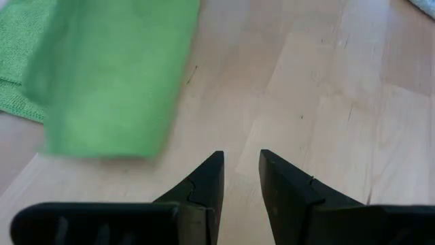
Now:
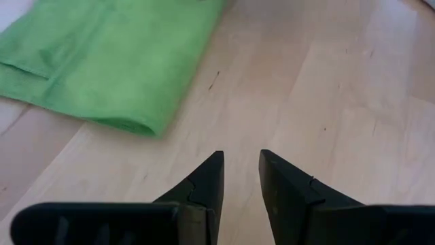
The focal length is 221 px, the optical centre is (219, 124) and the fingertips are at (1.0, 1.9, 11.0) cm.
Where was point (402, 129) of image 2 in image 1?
[375, 115]
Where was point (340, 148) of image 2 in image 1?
[317, 136]
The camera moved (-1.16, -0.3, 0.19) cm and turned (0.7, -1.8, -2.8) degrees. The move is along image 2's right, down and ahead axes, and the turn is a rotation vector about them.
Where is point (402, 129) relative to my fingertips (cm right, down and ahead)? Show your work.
Match in image 1: (375, 115)
Lens distortion: small
Without the rotation = (375, 115) rotated by (-0.7, 1.8, 2.8) degrees = (386, 126)
Shift in x = 386 − 402 = -16 px
Pixels from centre = 386 − 219 = 167 px
Depth = (focal length × move right − pixels from centre × move ahead) / shift = (221 × (-1.16) − 167 × 0.19) / (-16) = (-256.36 − 31.73) / (-16) = -288.09 / (-16) = 18.0 cm
Right of the camera ≈ 15.1 cm
Down from the camera ≈ 0.4 cm
From the fingertips = (right, down, depth) − fingertips = (15.1, 0.4, 18.0) − (1.0, 1.9, 11.0) = (14.1, -1.5, 7.0) cm
Would closing now pinch that exact spot? no
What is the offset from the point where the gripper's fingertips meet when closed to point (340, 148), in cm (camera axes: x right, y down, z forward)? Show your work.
Match in image 1: (317, 136)
Lens distortion: small
Without the rotation = (317, 136) rotated by (-0.7, 1.8, 2.8) degrees = (325, 144)
Shift in x = 325 − 340 = -15 px
Pixels from centre = 325 − 219 = 106 px
Depth = (focal length × move right − pixels from centre × move ahead) / shift = (221 × (-1.16) − 106 × 0.19) / (-15) = (-256.36 − 20.14) / (-15) = -276.5 / (-15) = 18.4 cm
Right of the camera = (x − centre x) × depth / focal length = (340 − 219) × 18.4 / 221 = 10.1 cm
Down from the camera = (y − centre y) × depth / focal length = (148 − 124) × 18.4 / 221 = 2.0 cm
From the fingertips = (right, down, depth) − fingertips = (10.1, 2.0, 18.4) − (1.0, 1.9, 11.0) = (9.1, 0.1, 7.4) cm
Would closing now pinch that exact spot? no
